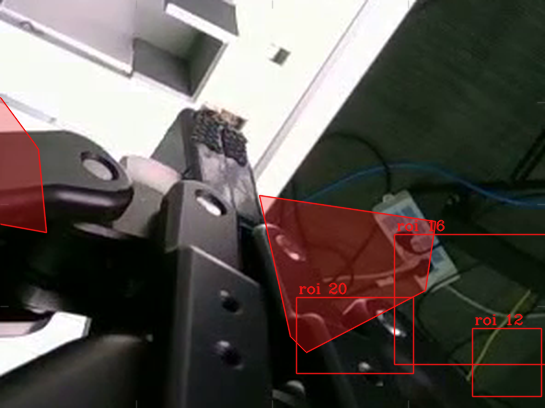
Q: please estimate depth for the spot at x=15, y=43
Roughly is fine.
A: 14 inches.
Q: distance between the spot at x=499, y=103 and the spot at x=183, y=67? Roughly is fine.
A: 42 inches.
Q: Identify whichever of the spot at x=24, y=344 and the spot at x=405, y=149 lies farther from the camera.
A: The spot at x=405, y=149.
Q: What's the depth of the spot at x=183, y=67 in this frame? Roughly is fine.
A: 14 inches.
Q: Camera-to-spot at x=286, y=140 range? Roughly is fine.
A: 15 inches.
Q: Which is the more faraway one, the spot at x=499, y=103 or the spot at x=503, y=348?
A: The spot at x=503, y=348.
